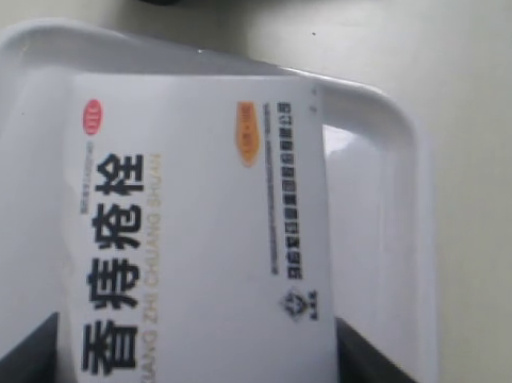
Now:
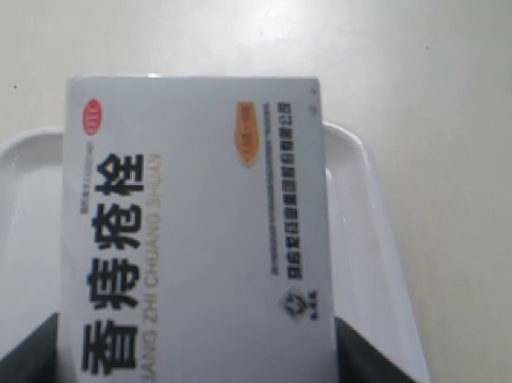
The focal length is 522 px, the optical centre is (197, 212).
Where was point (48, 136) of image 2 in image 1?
[67, 31]
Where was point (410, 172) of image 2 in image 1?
[465, 173]
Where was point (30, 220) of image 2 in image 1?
[28, 126]
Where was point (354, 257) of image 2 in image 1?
[385, 256]
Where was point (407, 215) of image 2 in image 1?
[452, 220]
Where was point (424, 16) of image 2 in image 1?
out of view
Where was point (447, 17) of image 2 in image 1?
out of view
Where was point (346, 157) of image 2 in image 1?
[401, 139]
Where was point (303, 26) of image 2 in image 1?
out of view
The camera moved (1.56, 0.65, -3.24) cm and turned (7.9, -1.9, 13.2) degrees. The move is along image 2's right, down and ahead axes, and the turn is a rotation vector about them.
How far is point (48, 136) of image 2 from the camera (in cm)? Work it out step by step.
In image 1: (67, 31)
Lens distortion: small
Corrected for the turn = (67, 31) rotated by (-7.9, 1.9, -13.2) degrees = (61, 140)
Parallax in x = 61 - 48 = 13 px
Pixels from centre = 61 - 197 = -136 px
Depth = (focal length * move right - pixels from centre * move ahead) / parallax = (522 * 1.56 - (-136) * (-3.24)) / 13 = (814.32 - 440.64) / 13 = 373.68 / 13 = 28.7 cm
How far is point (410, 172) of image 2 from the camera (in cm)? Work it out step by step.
In image 1: (465, 173)
Lens distortion: small
Corrected for the turn = (465, 173) rotated by (-7.9, 1.9, -13.2) degrees = (477, 182)
Parallax in x = 477 - 410 = 67 px
Pixels from centre = 477 - 197 = 280 px
Depth = (focal length * move right - pixels from centre * move ahead) / parallax = (522 * 1.56 - 280 * (-3.24)) / 67 = (814.32 - (-907.2)) / 67 = 1721.52 / 67 = 25.7 cm
